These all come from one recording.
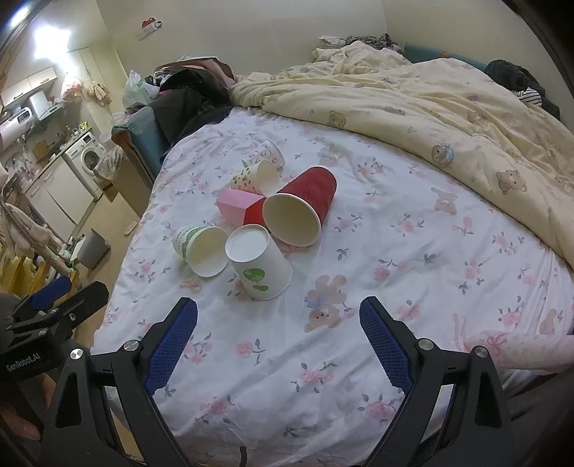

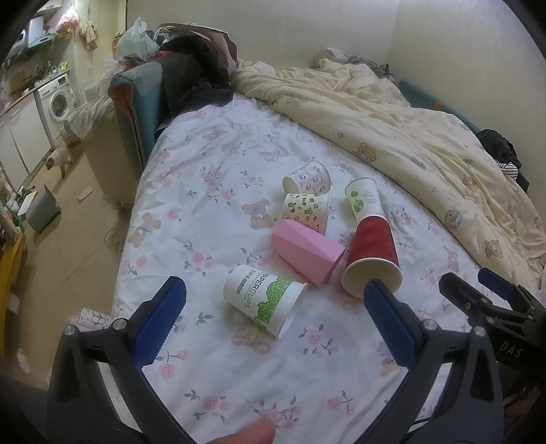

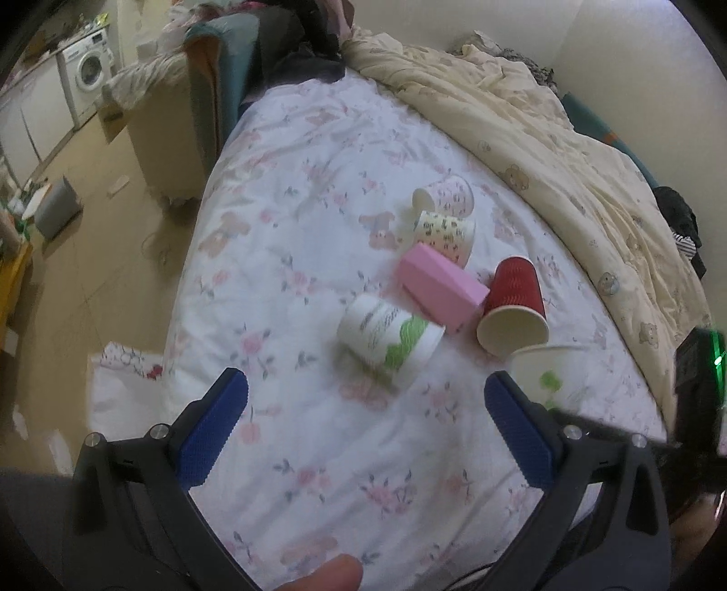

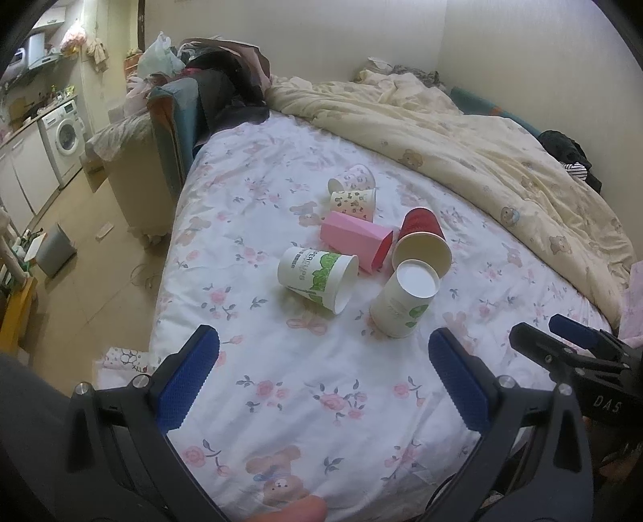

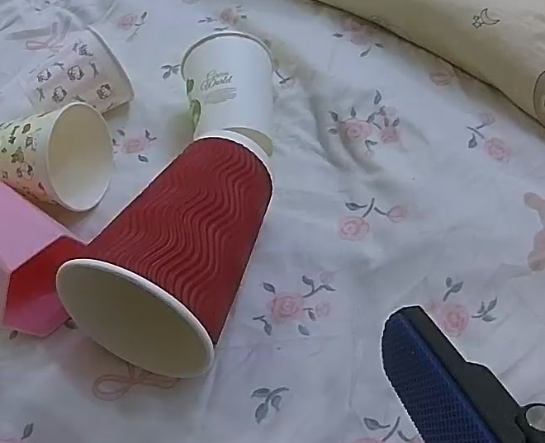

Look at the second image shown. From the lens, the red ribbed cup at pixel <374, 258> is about 23.6 cm away.
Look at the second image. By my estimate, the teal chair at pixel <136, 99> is 32.6 cm from the camera.
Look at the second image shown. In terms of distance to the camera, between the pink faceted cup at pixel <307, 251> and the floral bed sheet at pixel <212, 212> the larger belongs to the floral bed sheet.
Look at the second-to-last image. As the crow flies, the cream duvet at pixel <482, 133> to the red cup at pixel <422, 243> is 80.8 cm.
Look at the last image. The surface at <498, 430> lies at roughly 7.6 cm from the camera.
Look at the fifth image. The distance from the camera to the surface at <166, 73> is 41.9 cm.
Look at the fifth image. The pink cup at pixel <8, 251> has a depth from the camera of 23.8 cm.
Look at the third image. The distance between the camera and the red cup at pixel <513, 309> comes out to 25.9 cm.
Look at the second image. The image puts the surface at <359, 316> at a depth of 26.3 cm.
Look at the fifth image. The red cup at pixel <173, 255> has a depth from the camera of 22.4 cm.
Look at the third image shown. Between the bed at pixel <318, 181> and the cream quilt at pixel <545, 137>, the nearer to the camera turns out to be the bed.
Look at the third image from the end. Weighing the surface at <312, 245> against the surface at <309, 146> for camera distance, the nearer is the surface at <312, 245>.
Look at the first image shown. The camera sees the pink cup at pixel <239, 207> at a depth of 32.0 cm.
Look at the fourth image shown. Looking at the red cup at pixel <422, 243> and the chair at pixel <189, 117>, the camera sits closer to the red cup.
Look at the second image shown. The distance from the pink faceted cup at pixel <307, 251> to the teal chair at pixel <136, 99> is 45.7 cm.
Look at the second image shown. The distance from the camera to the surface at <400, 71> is 110.7 cm.
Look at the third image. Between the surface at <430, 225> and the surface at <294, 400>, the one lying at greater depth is the surface at <430, 225>.
